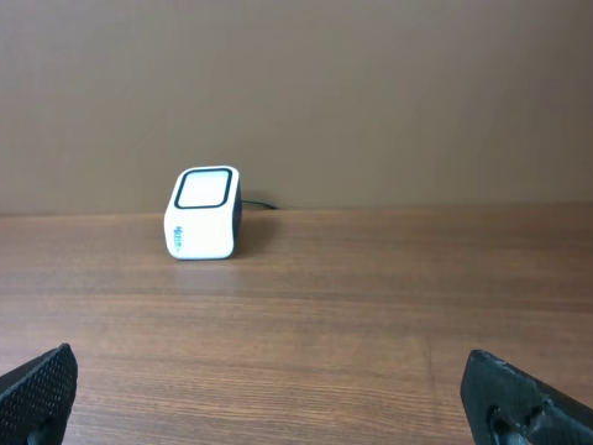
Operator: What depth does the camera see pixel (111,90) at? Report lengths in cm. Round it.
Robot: Pixel (111,90) sits about 58 cm away.
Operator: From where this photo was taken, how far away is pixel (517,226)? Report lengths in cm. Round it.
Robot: The camera is 55 cm from pixel (517,226).
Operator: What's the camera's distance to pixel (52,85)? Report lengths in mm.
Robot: Pixel (52,85) sits about 584 mm away.
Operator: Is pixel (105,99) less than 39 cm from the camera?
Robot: no
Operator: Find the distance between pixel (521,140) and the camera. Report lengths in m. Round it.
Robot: Approximately 0.56 m.
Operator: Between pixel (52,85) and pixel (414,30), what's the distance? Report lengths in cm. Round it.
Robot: Best guess: 53 cm.
